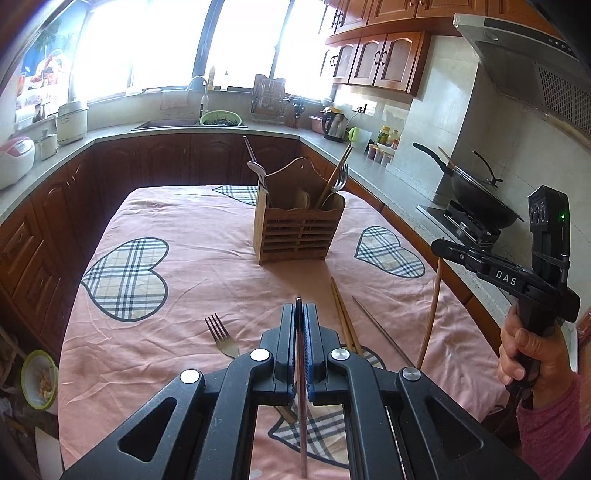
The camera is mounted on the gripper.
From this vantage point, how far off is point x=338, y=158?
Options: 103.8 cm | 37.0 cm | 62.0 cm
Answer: 103.8 cm
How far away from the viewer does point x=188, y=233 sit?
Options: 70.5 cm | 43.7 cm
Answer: 43.7 cm
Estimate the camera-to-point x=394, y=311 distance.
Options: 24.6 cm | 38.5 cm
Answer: 38.5 cm
